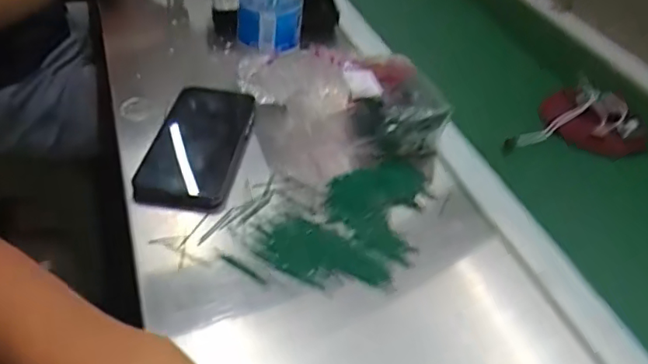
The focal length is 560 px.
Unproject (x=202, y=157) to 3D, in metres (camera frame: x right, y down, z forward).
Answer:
(-0.112, -0.022, 0.518)

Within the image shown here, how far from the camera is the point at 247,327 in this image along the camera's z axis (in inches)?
18.97

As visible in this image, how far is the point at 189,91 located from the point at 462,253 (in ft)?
1.047

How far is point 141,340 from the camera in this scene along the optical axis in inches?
10.72

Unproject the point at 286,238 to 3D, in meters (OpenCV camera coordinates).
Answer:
(-0.031, 0.046, 0.457)

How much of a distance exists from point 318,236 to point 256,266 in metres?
0.058

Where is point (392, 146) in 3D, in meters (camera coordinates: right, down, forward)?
(0.066, -0.034, 0.535)

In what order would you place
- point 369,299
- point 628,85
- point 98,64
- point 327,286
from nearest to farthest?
point 327,286 → point 369,299 → point 628,85 → point 98,64

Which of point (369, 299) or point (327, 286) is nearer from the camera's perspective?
point (327, 286)

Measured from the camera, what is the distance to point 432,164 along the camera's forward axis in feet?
1.873

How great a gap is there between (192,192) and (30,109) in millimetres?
515

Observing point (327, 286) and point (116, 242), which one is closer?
point (327, 286)

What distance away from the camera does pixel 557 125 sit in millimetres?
595

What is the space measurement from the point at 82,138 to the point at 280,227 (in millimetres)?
561

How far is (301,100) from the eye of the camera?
1.979 feet

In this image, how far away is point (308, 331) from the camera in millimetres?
484

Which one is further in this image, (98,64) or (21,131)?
(98,64)

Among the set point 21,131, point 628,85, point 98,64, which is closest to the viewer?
point 628,85

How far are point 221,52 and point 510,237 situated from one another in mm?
401

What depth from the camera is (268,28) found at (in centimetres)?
55.6

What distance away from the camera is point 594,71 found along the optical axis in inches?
25.12

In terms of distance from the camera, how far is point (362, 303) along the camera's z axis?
0.478m

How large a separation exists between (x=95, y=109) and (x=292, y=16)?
465 mm
